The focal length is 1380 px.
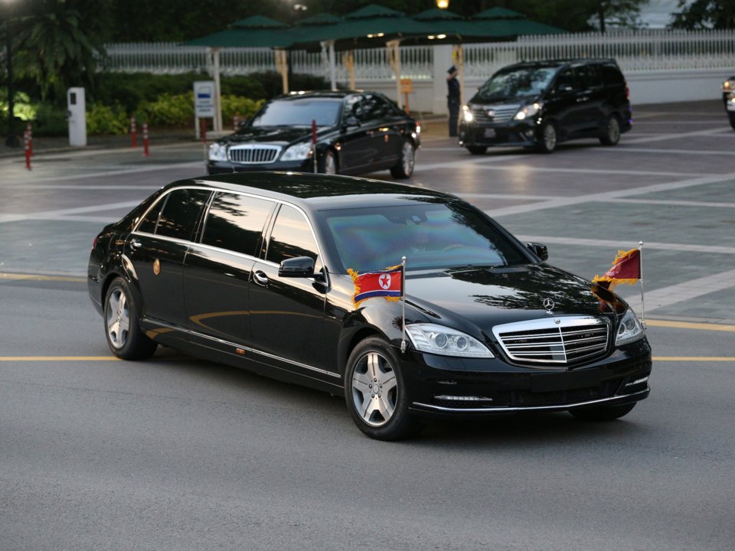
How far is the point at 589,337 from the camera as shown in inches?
309

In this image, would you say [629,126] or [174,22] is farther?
[174,22]

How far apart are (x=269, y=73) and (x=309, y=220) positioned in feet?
134

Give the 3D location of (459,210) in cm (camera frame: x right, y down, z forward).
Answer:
(62, -44, 930)

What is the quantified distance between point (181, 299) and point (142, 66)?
43156mm

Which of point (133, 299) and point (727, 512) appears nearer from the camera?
point (727, 512)

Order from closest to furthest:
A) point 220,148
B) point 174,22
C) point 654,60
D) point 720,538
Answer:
point 720,538
point 220,148
point 654,60
point 174,22

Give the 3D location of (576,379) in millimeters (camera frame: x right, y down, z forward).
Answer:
(1164, 583, 7676)

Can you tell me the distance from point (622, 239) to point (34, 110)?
26.9m

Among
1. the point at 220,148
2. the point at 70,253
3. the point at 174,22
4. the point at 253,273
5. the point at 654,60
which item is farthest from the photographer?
the point at 174,22

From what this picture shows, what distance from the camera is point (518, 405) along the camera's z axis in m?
7.60

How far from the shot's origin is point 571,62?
108 feet

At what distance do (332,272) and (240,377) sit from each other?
1779 millimetres

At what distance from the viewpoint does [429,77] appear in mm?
47750

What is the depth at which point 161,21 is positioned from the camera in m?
60.7

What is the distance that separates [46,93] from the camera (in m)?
40.9

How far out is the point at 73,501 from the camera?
22.1ft

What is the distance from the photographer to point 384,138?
83.5ft

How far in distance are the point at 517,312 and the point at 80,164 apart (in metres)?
24.7

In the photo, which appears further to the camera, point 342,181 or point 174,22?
point 174,22

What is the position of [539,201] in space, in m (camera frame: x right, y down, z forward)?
(2.63, -1.13, 21.06)

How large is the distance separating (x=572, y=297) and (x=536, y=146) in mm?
23331

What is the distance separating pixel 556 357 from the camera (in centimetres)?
768
